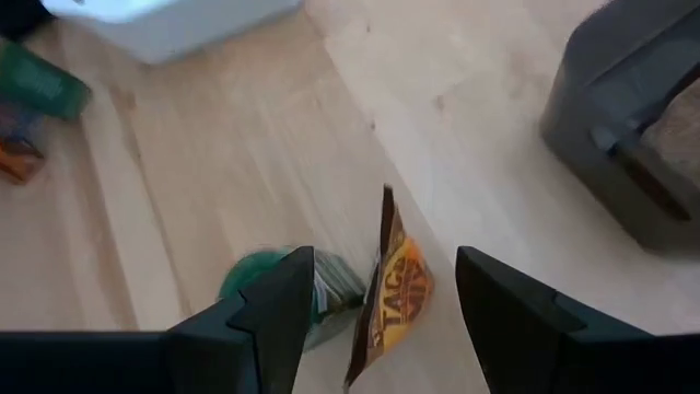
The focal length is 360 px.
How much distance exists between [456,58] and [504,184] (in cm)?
10.2

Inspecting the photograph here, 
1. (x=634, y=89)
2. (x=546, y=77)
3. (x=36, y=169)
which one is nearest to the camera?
(x=634, y=89)

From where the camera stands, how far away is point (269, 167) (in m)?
0.280

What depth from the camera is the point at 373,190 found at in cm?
25.6

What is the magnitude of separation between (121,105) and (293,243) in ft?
0.737

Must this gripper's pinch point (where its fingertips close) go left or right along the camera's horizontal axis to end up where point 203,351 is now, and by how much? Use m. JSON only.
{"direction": "left", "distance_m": 0.029}

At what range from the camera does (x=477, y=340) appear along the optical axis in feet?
0.297

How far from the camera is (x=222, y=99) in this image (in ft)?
1.004

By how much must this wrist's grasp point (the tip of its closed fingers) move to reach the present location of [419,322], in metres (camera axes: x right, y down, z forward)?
(0.034, 0.062, 0.120)

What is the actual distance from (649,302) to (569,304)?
0.190m

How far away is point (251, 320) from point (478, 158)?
21.5 centimetres

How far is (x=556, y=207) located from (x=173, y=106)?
1.044 feet

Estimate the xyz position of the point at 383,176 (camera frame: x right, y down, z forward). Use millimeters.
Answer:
(23, -15, 256)

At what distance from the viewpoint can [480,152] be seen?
0.801ft

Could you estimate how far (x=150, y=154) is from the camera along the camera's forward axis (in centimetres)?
31.1

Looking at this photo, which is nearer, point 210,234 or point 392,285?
point 392,285

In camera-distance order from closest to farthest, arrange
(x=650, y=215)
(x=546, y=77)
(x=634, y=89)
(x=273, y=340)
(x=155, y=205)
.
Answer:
1. (x=273, y=340)
2. (x=634, y=89)
3. (x=650, y=215)
4. (x=546, y=77)
5. (x=155, y=205)

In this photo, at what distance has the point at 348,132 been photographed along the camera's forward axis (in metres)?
0.271

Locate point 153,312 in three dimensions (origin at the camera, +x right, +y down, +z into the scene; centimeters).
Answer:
(-15.5, 9.0, 27.6)

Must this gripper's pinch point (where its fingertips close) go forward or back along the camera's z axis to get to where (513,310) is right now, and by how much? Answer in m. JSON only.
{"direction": "back", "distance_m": 0.036}

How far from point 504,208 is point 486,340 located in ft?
0.538

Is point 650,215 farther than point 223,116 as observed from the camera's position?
No

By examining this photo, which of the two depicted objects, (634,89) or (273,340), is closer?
(273,340)

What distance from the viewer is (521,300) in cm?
7.1

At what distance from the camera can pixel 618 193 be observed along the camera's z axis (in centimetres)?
19.2

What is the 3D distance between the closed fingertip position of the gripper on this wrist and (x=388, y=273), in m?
0.046

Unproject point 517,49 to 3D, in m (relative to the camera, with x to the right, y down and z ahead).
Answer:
(0.120, -0.107, 0.254)
